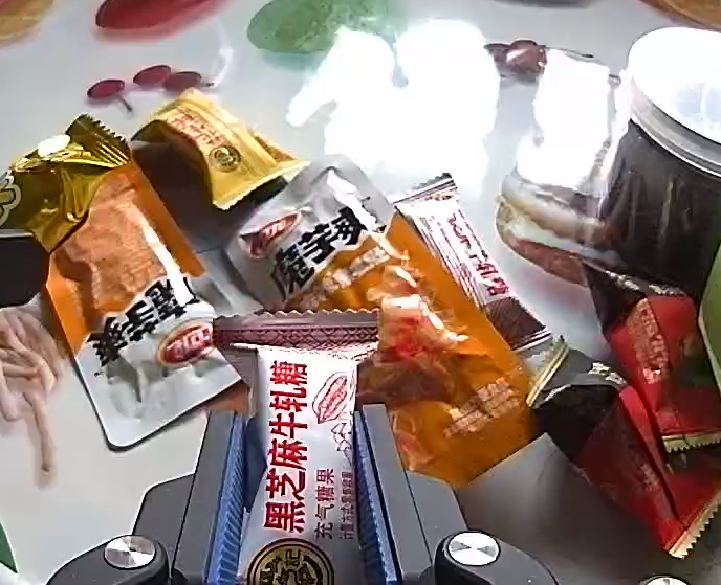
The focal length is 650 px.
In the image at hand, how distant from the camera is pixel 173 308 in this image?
0.652 feet

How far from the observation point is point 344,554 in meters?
0.102

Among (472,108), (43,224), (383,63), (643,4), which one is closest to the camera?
(43,224)

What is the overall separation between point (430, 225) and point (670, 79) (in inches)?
3.46

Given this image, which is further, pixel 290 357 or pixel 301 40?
pixel 301 40

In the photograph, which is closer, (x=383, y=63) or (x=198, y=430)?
(x=198, y=430)

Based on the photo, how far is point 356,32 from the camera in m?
0.310

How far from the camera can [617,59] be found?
0.283m

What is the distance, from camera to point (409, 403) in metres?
0.165

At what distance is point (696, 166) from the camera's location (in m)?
0.163

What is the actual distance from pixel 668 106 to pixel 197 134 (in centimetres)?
16.5

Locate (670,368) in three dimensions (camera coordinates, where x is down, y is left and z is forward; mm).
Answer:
(21, -82, 156)

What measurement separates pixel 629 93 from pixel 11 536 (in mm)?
226

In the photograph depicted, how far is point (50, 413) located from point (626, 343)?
0.171 metres

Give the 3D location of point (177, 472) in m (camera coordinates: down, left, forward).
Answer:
(0.051, 0.050, 0.171)

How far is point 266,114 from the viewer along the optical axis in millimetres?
270

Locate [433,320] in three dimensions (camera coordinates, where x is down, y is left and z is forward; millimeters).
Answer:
(8, -20, 173)

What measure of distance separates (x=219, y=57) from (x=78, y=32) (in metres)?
0.115

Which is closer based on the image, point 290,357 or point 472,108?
point 290,357

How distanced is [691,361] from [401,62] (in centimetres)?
19.5

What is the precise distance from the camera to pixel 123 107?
28.6cm

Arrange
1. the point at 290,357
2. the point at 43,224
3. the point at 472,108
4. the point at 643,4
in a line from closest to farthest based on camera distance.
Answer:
the point at 290,357 < the point at 43,224 < the point at 472,108 < the point at 643,4

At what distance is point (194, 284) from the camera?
20.5 centimetres
